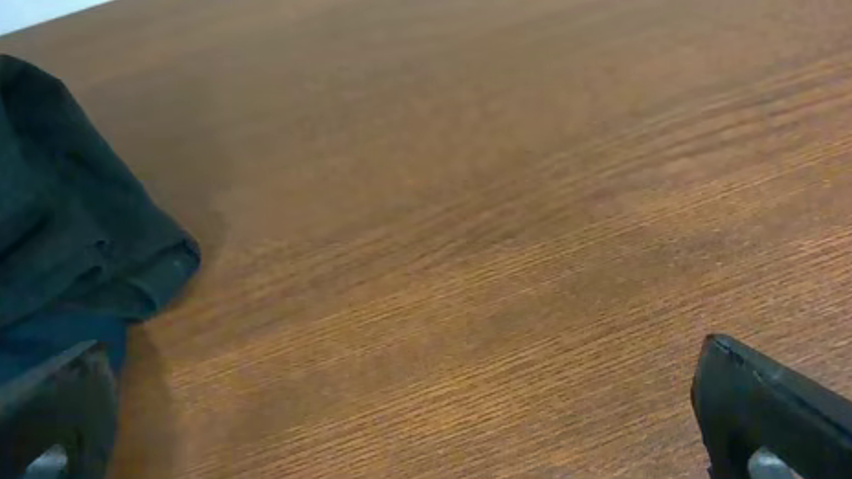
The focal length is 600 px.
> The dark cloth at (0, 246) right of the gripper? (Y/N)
N.
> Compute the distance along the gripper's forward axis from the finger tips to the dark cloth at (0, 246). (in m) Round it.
About 0.15 m.
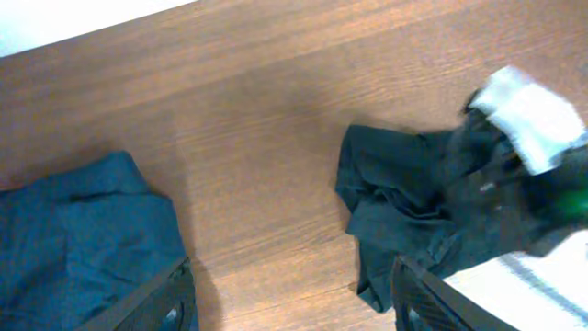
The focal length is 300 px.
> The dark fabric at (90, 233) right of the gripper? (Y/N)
N.
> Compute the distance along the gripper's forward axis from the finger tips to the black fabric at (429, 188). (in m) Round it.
About 0.27 m.
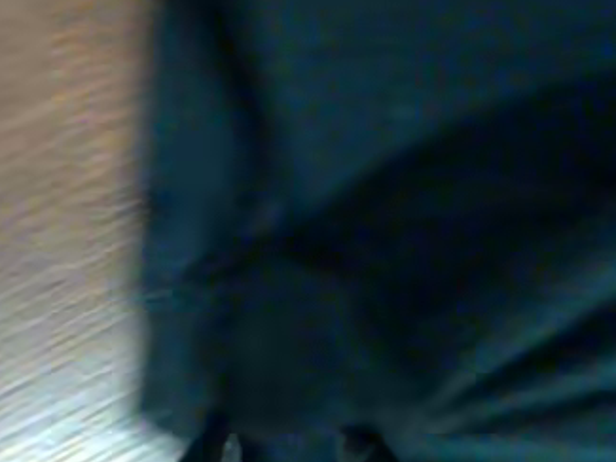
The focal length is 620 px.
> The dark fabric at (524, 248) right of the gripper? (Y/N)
Y.
